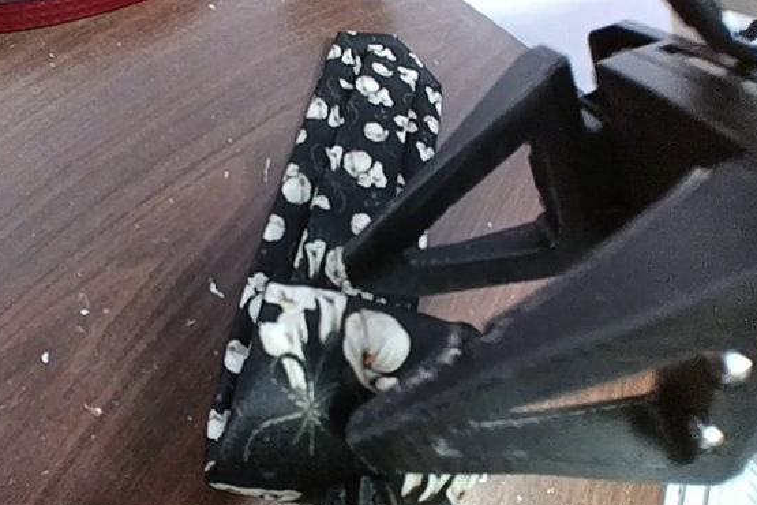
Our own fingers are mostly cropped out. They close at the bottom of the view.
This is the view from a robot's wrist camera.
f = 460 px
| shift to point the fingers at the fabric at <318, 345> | Left 0.008 m and up 0.035 m |
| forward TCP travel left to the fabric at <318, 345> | 0.011 m |
